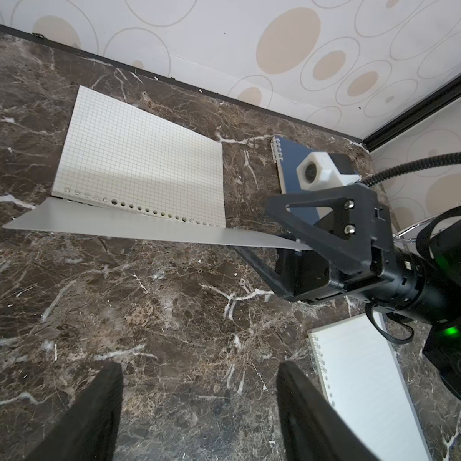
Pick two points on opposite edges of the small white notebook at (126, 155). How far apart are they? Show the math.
Actual size ≈ 20.8 cm
Endpoints: (65, 140), (223, 179)
Apparent size = √((223 − 65)² + (179 − 140)²) = 163 px
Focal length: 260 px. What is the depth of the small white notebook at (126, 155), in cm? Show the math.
Depth = focal length × actual size ÷ apparent size = 260 × 20.8 ÷ 163 = 33.2 cm
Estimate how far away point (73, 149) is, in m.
0.292
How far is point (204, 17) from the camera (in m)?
0.371
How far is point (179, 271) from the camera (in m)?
0.305
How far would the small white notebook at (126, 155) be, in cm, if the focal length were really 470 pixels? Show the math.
Depth = focal length × actual size ÷ apparent size = 470 × 20.8 ÷ 163 = 60.0 cm
